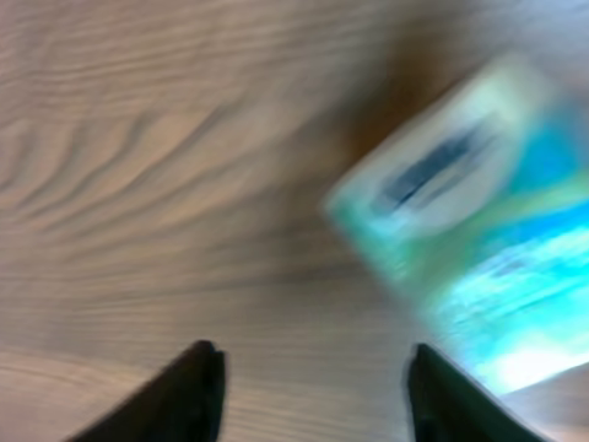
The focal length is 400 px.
pixel x=147, y=343 further from lens than pixel x=184, y=165
Answer yes or no.
Answer: Yes
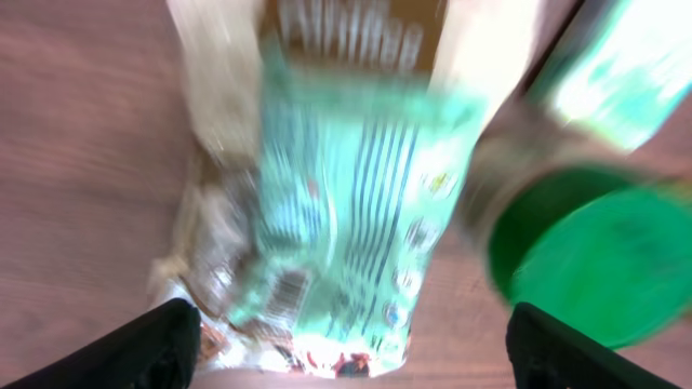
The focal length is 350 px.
pixel x=361, y=276 further from lens than pixel x=278, y=346
Answer yes or no.
Answer: No
